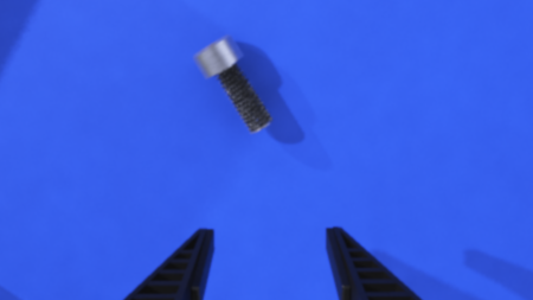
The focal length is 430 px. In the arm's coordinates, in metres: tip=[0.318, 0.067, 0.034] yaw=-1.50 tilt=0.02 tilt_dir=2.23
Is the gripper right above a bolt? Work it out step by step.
Bolt: at (233, 81)
Going straight down, the gripper lands at: (271, 172)
Gap right in the picture ≈ -0.015 m
Gap up in the picture ≈ 0.044 m
Picture right, in the arm's axes = (cos(yaw), sin(yaw)) = (cos(-1.50), sin(-1.50)) = (0.071, -0.997)
Picture up, in the arm's axes = (-sin(yaw), cos(yaw)) = (0.997, 0.071)
Move = gap right * picture right + gap up * picture up = -0.015 * (0.071, -0.997) + 0.044 * (0.997, 0.071) = (0.043, 0.018) m
Target = tip + move = (0.318, 0.067) + (0.043, 0.018) = (0.361, 0.085) m
Distance to move = sqrt(0.043^2 + 0.018^2) = 0.047 m
Lined up (within 0.02 m)? 0.047 >= 0.02, so no
